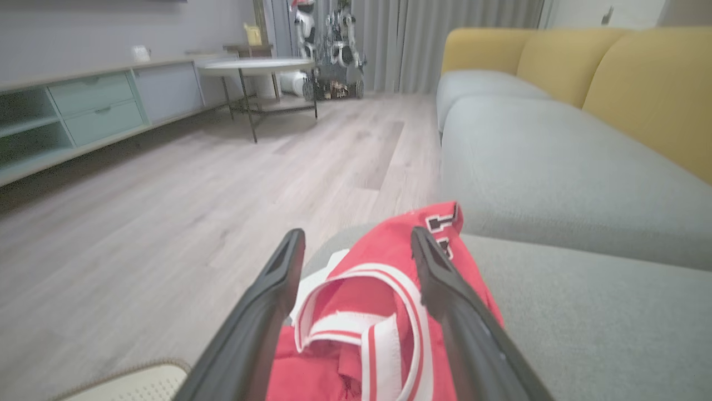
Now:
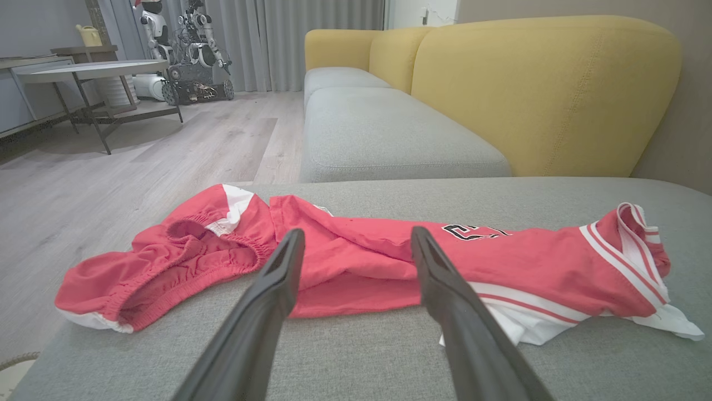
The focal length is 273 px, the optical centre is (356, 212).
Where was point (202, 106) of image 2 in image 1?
[334, 103]
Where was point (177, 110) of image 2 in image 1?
[314, 107]
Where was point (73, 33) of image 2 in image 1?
[240, 31]
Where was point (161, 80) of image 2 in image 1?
[303, 78]
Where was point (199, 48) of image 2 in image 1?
[340, 48]
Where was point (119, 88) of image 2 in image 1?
[269, 82]
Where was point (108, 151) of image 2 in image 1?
[255, 140]
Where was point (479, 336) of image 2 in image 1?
on the gripper
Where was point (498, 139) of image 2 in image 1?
out of view
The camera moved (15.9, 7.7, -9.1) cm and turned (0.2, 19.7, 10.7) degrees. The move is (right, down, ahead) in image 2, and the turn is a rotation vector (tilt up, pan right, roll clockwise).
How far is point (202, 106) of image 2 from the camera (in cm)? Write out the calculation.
Same point in image 1: (334, 103)
Lens distortion: small
Corrected for the turn = (334, 103) rotated by (-0.2, -19.7, -10.7) degrees = (210, 108)
Disparity in x = 210 - 202 = 8 px, too small to triangulate
Depth by eye: about 268.7 cm
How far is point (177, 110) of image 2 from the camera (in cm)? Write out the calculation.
Same point in image 1: (314, 107)
Lens distortion: small
Corrected for the turn = (314, 107) rotated by (-0.2, -19.7, -10.7) degrees = (186, 114)
Disparity in x = 186 - 177 = 9 px, too small to triangulate
Depth by eye: about 209.8 cm
